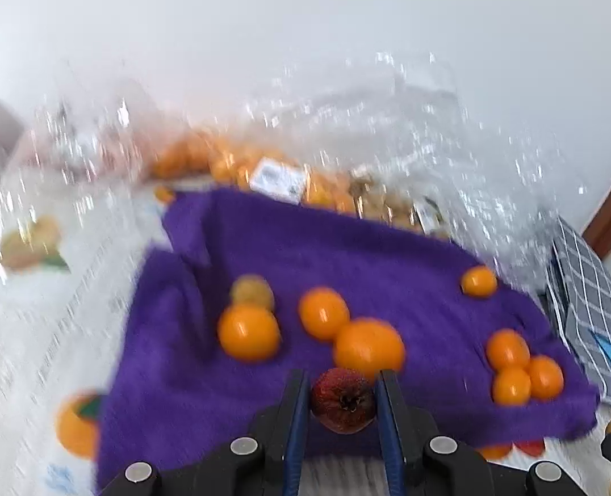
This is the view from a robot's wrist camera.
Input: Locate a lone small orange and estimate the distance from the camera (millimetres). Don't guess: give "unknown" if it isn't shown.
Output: <479, 282>, 328 mm
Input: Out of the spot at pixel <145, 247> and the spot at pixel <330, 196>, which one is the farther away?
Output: the spot at pixel <330, 196>
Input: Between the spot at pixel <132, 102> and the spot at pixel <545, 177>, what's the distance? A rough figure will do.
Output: approximately 402 mm
